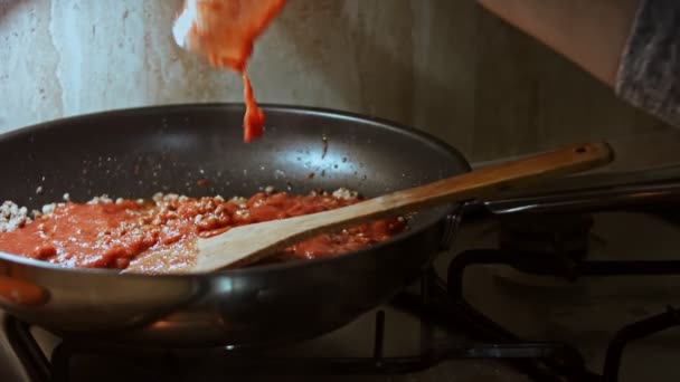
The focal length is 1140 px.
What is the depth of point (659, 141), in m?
1.01
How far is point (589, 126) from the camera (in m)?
0.99
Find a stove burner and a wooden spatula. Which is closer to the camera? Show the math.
Stove burner: at (546, 234), depth ≈ 81.6 cm
Wooden spatula: at (390, 203), depth ≈ 65.2 cm
Depths: 65.2 < 81.6
Closer to the camera: wooden spatula
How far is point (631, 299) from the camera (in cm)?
77.1
